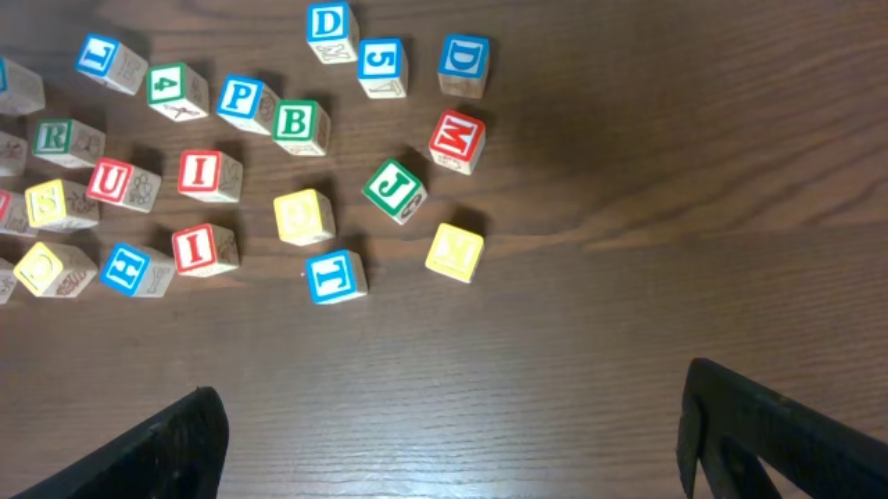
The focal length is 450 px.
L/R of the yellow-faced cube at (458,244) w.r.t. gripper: Right.
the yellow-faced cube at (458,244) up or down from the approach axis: Down.
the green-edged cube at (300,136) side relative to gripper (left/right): Left.
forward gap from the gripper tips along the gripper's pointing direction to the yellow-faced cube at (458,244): 19 cm.
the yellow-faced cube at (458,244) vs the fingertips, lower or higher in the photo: Higher.
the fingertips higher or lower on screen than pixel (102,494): Higher.
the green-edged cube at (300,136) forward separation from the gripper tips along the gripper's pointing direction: 24 cm.
